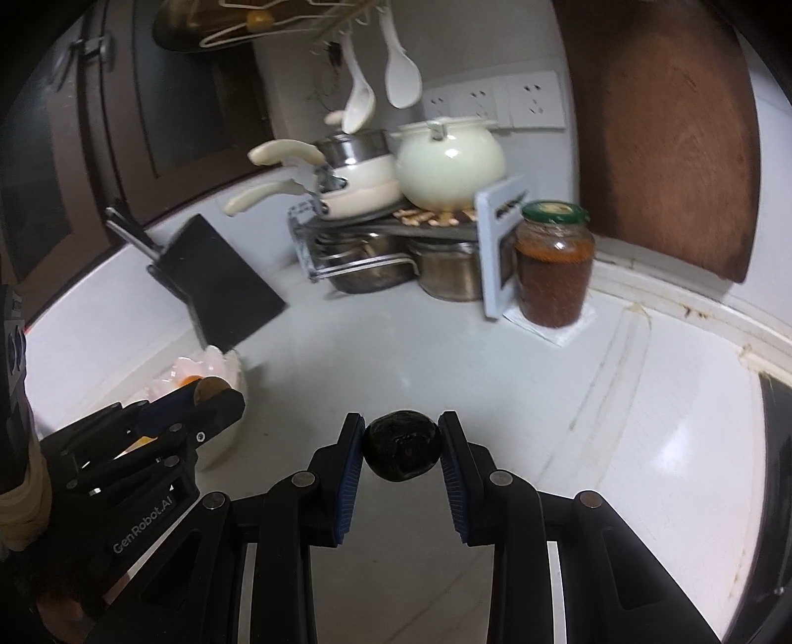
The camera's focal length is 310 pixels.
For my lab report, what is the width of the dark wrinkled fruit at pixel (402, 444)? Reply in plain English.
The dark wrinkled fruit at pixel (402, 444) has a width of 3.0 cm.
Find the depth of the dark wrinkled fruit at pixel (402, 444). Reply in plain English.
From the lens, the dark wrinkled fruit at pixel (402, 444) is about 10.4 cm away.
